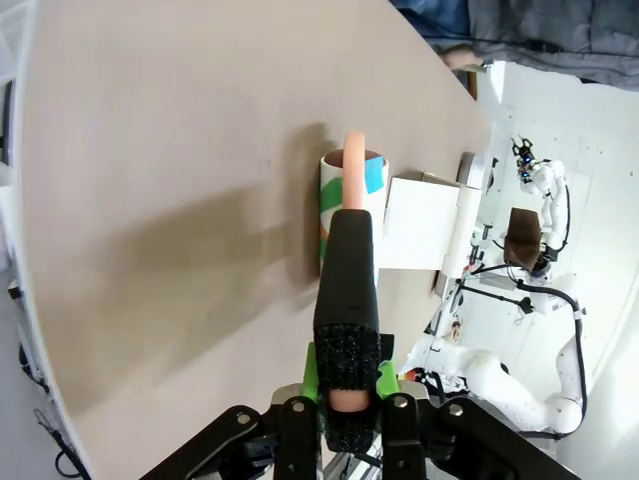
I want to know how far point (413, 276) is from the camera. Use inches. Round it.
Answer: 23
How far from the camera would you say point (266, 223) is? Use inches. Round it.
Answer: 8
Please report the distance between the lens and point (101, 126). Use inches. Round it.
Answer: 4
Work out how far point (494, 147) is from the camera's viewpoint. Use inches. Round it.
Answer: 133
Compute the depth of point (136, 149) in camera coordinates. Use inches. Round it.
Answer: 5
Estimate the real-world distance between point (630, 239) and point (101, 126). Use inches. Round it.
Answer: 161
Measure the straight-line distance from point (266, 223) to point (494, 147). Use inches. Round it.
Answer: 150
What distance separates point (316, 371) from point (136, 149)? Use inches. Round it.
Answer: 4
